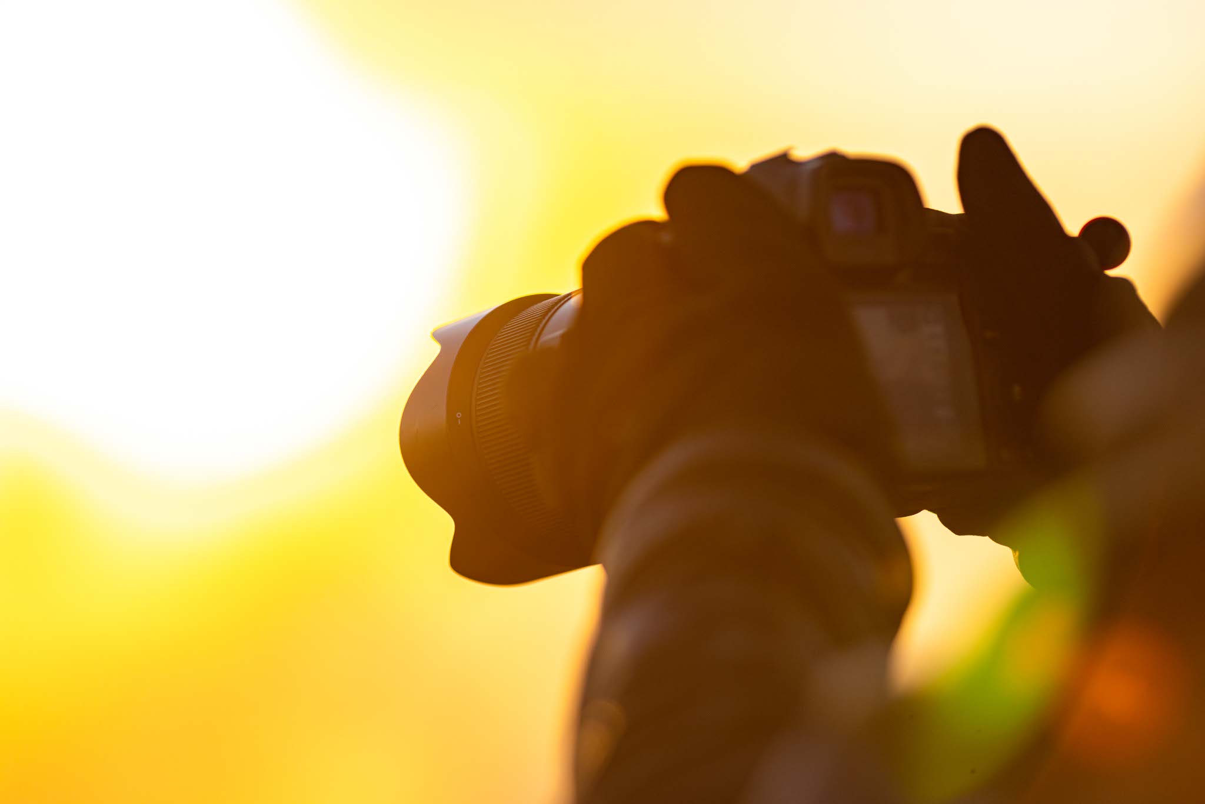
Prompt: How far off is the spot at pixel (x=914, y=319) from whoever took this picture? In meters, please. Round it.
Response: I'd estimate 0.41 meters.

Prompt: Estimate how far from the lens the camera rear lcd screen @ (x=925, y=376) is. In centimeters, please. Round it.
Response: Around 40 centimeters.

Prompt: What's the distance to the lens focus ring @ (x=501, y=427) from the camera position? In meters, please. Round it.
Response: Close to 0.53 meters.

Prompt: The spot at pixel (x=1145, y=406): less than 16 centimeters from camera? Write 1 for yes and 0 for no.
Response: 0

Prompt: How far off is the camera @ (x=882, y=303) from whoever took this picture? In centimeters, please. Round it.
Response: About 40 centimeters from the camera.

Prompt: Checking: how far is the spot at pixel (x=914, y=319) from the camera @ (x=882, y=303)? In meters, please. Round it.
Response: Around 0.01 meters, point to point.

